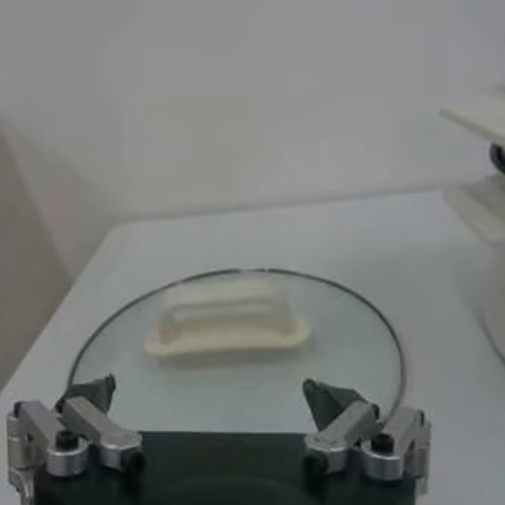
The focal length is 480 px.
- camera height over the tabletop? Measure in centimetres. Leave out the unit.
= 27.5
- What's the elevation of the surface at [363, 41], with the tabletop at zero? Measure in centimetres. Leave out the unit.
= 19.2
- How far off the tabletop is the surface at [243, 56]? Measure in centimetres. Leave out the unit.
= 19.9
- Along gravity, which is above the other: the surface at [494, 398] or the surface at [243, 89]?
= surface at [243, 89]
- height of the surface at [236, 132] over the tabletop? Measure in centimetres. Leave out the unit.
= 10.5
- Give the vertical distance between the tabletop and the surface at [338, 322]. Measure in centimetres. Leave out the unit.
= 0.0
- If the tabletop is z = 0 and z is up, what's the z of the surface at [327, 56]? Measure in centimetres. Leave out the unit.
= 18.2
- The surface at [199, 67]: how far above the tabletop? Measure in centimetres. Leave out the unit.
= 19.5
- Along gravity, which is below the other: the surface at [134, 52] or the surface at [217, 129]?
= surface at [217, 129]
